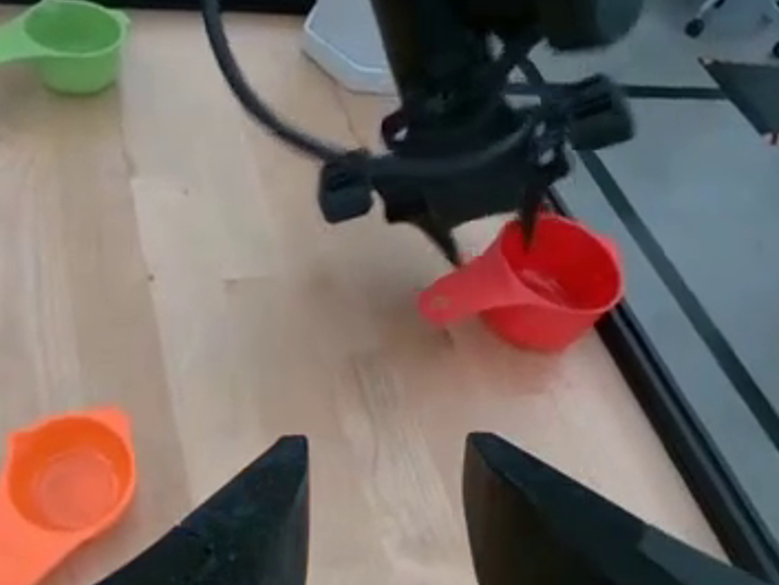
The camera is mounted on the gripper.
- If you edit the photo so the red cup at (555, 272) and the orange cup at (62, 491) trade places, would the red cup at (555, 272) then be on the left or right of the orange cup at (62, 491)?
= left
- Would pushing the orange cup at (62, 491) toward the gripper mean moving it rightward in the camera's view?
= yes
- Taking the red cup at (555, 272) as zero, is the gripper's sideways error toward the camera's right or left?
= left
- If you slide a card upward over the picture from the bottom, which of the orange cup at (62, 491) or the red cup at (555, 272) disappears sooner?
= the orange cup
